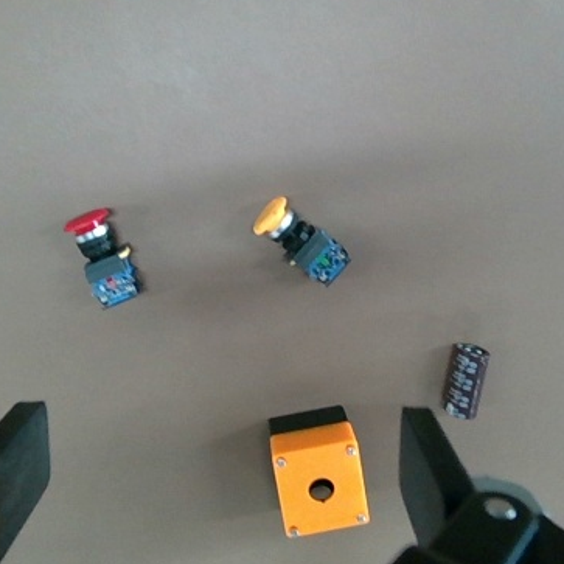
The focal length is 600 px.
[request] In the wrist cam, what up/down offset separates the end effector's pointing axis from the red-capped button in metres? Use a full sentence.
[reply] On the wrist cam picture, the red-capped button is away from where the fingers aim, vertically, by 0.007 m up.
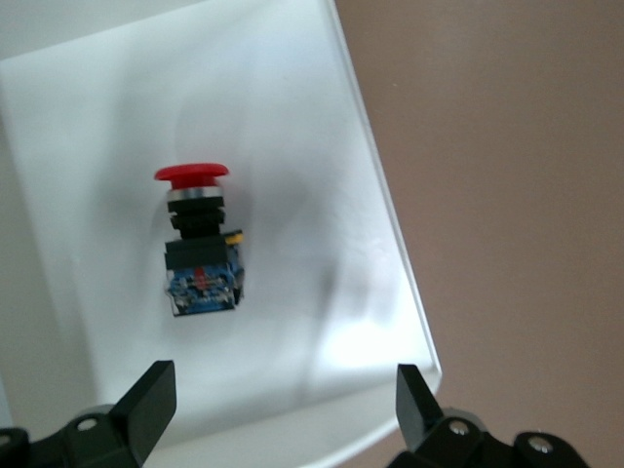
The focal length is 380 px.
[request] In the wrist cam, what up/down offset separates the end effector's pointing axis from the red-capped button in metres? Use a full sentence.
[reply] On the wrist cam picture, the red-capped button is away from where the fingers aim, vertically, by 0.087 m up.
